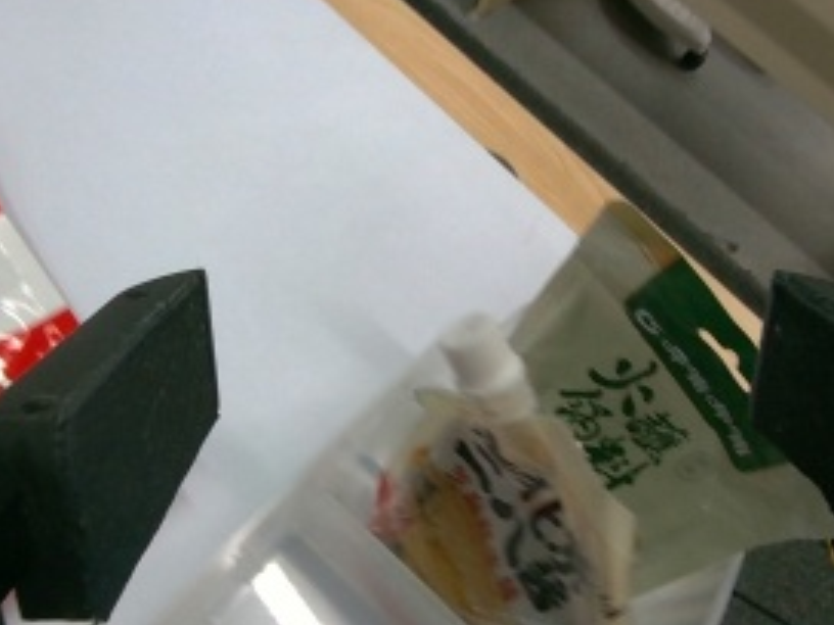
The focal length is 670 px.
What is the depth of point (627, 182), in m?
1.461
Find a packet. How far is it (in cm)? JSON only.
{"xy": [639, 353], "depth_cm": 25.9}
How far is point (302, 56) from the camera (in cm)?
45.2
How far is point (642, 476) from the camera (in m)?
0.266
